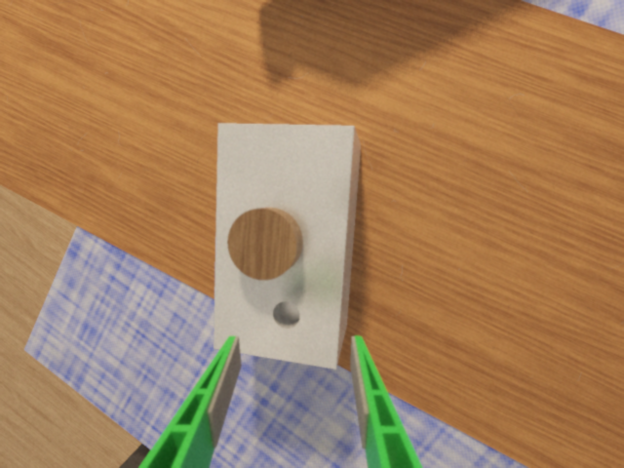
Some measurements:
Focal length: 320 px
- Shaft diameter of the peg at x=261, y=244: 3 centimetres
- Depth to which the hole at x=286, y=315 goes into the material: 1 centimetre
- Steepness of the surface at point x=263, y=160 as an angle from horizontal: 0°
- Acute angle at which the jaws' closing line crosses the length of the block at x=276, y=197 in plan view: 86°
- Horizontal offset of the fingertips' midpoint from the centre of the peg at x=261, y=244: 4 centimetres
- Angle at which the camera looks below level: 76°
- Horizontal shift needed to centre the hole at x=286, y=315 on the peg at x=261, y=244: 4 centimetres
